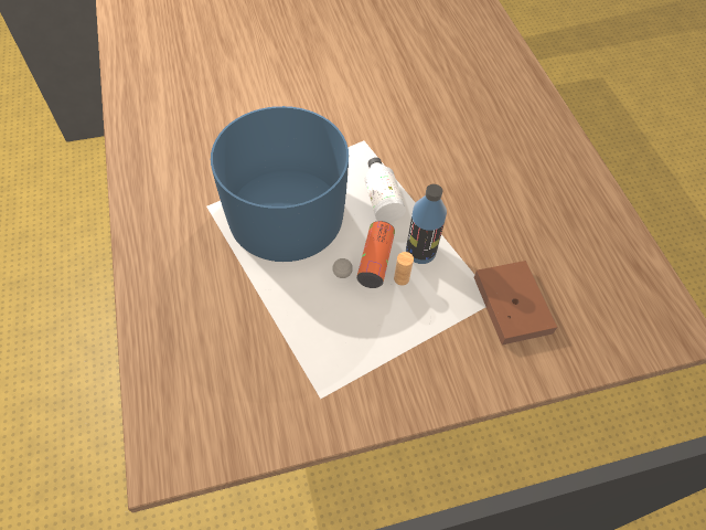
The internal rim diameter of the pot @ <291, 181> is 0.250 metres.
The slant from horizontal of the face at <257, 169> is 86°.
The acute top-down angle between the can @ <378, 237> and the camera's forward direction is 10°.
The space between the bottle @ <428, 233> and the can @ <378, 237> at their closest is 0.028 metres.
